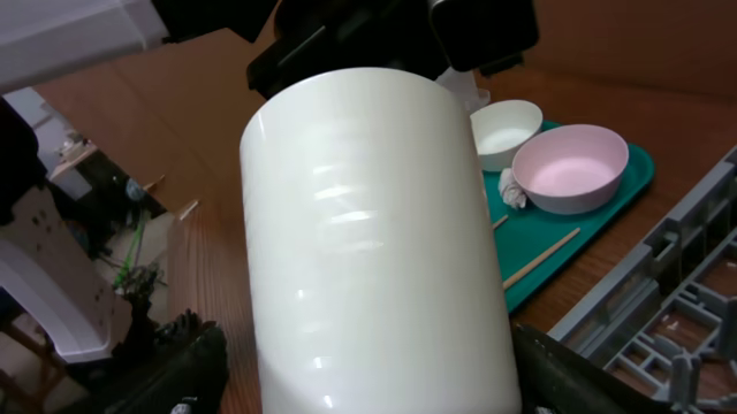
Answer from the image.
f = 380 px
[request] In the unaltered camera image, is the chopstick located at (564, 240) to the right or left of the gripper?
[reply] Right.
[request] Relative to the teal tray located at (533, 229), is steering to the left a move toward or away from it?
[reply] Away from.
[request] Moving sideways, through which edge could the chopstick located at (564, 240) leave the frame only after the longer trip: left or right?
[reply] Left.
